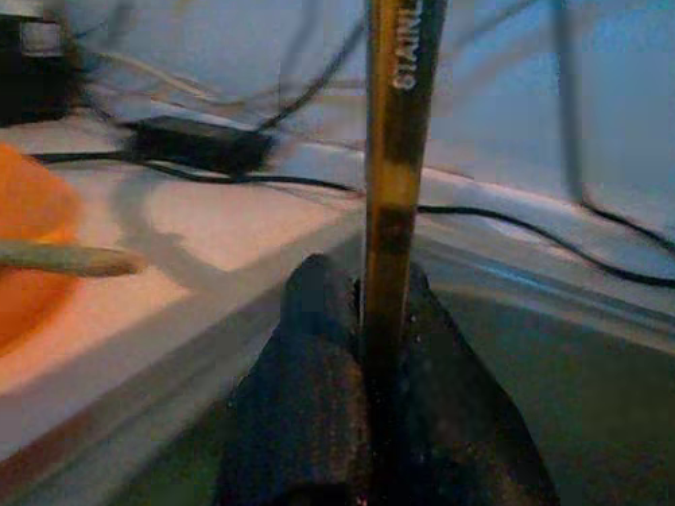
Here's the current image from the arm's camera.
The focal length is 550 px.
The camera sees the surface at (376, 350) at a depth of 7.0 cm.
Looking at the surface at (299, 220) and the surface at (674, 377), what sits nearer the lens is the surface at (674, 377).
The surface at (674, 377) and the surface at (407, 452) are 34.1 cm apart.
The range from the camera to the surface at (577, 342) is 35.6 cm.
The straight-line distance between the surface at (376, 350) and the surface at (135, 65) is 59.6 cm.
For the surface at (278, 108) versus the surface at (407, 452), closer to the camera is the surface at (407, 452).
